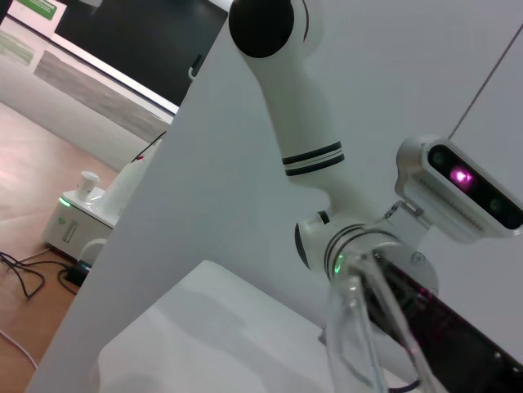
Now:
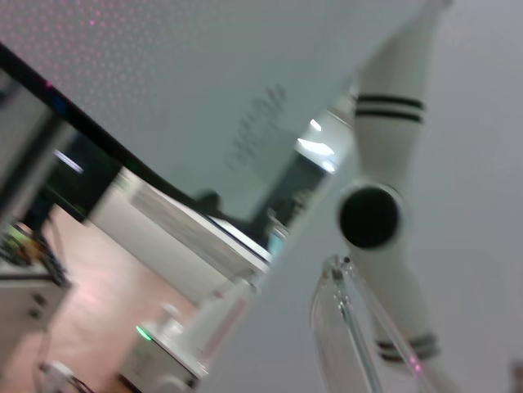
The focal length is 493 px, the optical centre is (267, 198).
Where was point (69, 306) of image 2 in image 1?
out of view
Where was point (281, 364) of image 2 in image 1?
[193, 206]
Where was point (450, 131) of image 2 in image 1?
out of view
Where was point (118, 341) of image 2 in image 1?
[41, 213]
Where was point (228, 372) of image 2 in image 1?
[140, 219]
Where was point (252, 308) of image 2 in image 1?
[159, 154]
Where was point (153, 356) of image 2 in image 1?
[79, 223]
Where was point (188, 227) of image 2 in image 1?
[102, 94]
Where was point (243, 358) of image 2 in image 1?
[154, 204]
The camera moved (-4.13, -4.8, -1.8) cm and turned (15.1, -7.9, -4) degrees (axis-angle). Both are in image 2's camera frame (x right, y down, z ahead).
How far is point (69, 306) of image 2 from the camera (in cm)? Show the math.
Same point in image 1: out of view, so can't triangulate
Depth ≈ 228.8 cm
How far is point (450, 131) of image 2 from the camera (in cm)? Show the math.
Same point in image 1: out of view, so can't triangulate
Depth ≈ 76.7 cm
